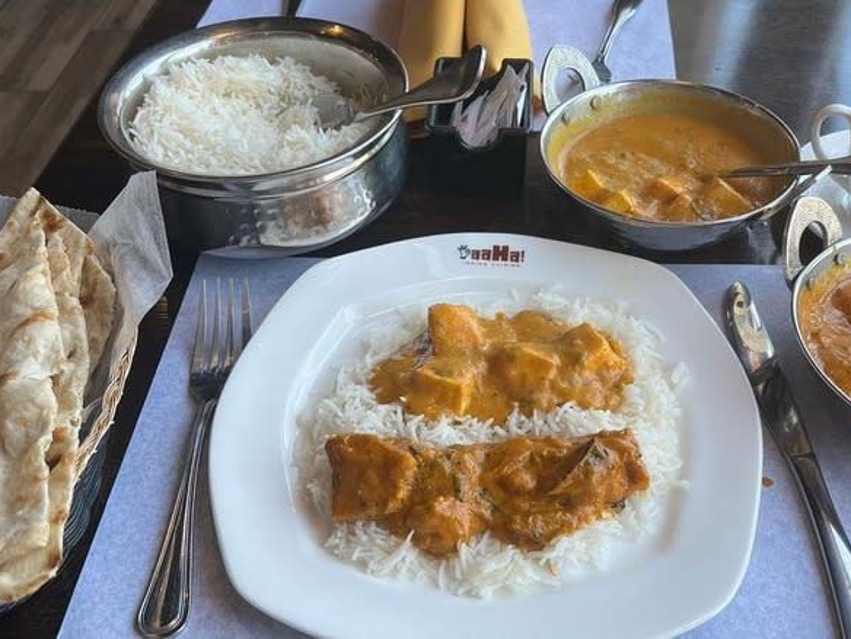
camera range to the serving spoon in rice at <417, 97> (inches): 27
